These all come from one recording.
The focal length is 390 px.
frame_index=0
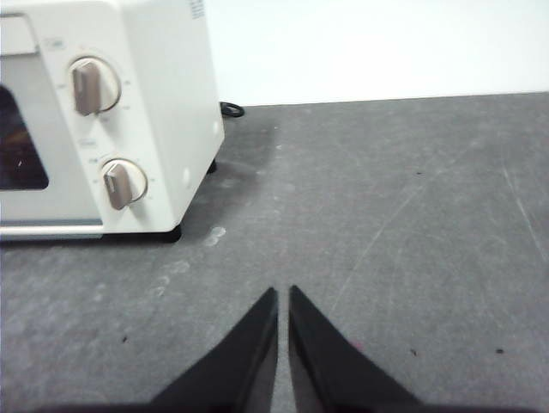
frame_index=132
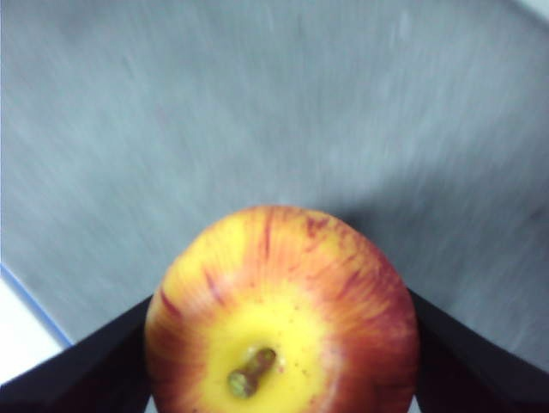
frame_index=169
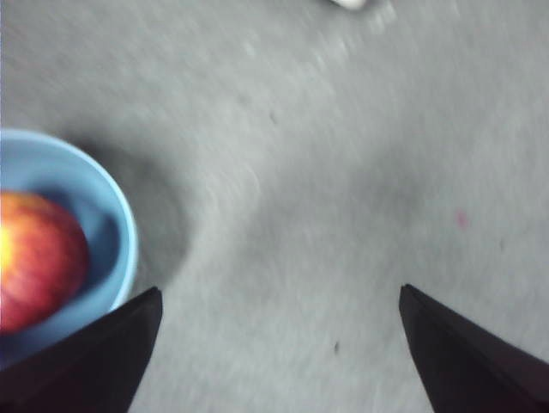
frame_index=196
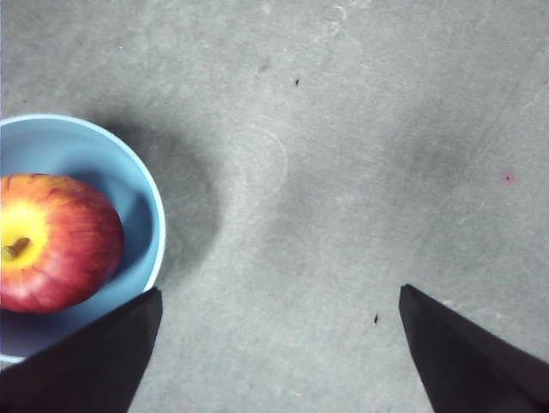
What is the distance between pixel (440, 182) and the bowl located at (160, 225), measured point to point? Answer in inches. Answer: 7.3 in.
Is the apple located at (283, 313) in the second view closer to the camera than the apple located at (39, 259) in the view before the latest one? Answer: Yes.
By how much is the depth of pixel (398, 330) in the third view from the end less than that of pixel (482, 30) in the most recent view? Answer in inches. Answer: 7.6 in.
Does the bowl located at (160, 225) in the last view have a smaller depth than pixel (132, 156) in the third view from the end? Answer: Yes.
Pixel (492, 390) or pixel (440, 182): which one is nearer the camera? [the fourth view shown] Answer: Pixel (492, 390).
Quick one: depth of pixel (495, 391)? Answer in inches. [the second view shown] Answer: 2.8 in.
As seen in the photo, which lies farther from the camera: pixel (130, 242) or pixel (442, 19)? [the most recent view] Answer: Pixel (442, 19).
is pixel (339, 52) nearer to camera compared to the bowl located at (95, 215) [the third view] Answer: No.
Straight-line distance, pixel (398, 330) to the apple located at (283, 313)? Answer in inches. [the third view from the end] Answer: 1.0 in.
